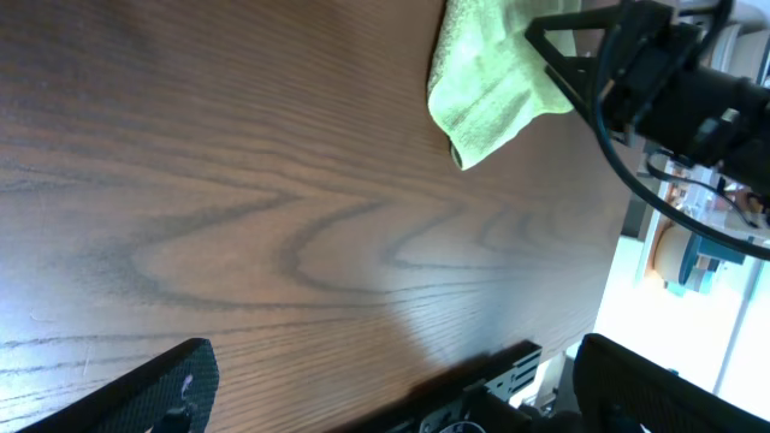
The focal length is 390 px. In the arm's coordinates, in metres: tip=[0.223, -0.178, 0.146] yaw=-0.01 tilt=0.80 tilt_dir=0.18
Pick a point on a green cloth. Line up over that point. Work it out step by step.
Green cloth: at (493, 90)
Spot straight below the gripper: (168, 213)
Error right in the image ≈ 0.286 m
Error up in the image ≈ 0.061 m
Image right, in the arm's axes = (cos(yaw), sin(yaw)) = (cos(-0.01), sin(-0.01)) = (1.000, -0.010)
Image up, in the arm's axes = (-sin(yaw), cos(yaw)) = (0.010, 1.000)
Move = error right × image right + error up × image up = 0.286 × (1.000, -0.010) + 0.061 × (0.010, 1.000) = (0.287, 0.058) m
Target = tip + move = (0.223, -0.178) + (0.287, 0.058) = (0.510, -0.120) m
Distance to move = √(0.287² + 0.058²) = 0.293 m
Lined up before moving (within 0.02 m)? 0.293 ≥ 0.02, so no
